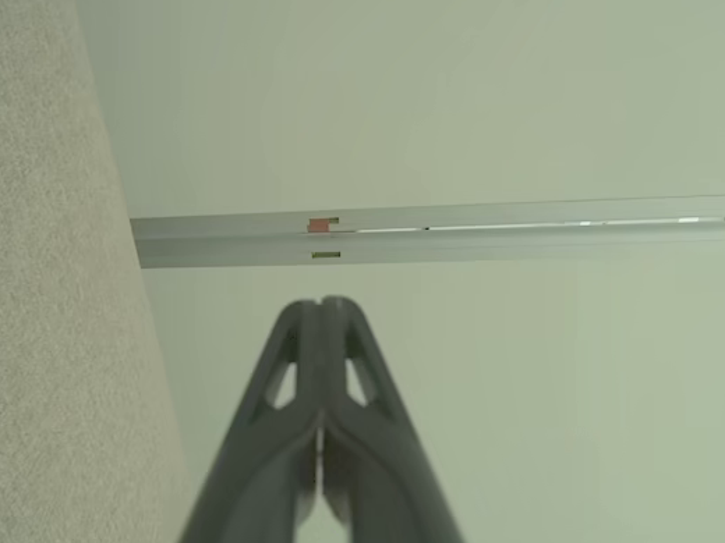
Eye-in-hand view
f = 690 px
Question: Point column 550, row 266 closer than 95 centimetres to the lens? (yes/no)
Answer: Yes

